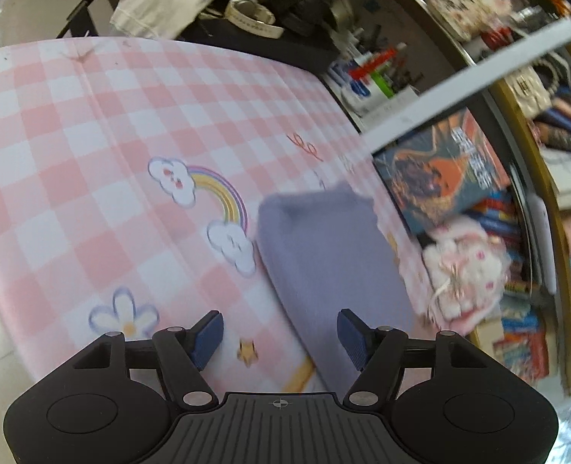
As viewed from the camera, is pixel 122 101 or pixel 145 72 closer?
pixel 122 101

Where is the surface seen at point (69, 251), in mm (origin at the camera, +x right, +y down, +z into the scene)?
(-109, 8, 112)

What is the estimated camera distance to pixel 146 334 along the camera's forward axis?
12.6 cm

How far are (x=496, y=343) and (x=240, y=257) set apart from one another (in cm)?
75.5

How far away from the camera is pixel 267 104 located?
317 mm

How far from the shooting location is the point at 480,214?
0.525 meters

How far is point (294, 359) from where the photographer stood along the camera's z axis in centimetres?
18.9

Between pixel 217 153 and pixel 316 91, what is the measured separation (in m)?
0.341

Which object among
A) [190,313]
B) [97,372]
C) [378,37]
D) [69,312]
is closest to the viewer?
[97,372]

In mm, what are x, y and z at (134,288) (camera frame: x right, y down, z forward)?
(-79, 29, 132)

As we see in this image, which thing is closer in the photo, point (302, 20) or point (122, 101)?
point (122, 101)

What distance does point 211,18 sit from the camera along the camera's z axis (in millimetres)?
301

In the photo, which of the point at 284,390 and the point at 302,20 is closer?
the point at 284,390

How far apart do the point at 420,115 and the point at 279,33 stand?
0.295 metres

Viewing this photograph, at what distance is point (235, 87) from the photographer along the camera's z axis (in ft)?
0.934

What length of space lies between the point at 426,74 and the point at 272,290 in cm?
74.2

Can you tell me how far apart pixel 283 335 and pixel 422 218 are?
1.284 ft

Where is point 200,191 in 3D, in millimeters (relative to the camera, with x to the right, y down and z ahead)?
(-59, -29, 192)

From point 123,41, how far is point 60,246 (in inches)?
8.11

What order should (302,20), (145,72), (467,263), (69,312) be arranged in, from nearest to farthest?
(69,312)
(145,72)
(302,20)
(467,263)

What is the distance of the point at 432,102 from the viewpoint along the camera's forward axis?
43.8 centimetres

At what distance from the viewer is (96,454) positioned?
33 mm

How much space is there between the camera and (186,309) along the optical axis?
149 millimetres
